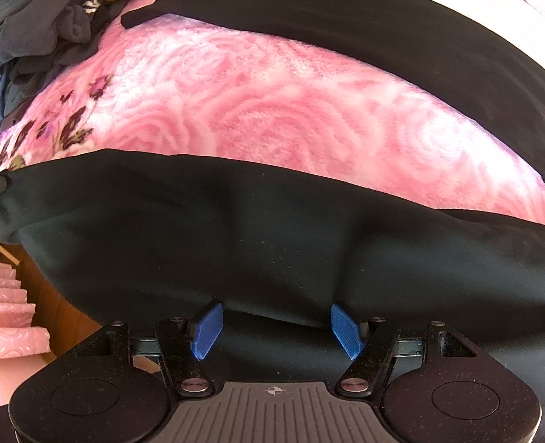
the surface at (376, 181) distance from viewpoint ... 17 centimetres
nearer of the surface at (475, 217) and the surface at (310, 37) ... The surface at (475, 217)
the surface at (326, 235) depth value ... 14 centimetres
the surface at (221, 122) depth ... 19 centimetres
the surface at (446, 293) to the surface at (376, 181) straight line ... 8 centimetres
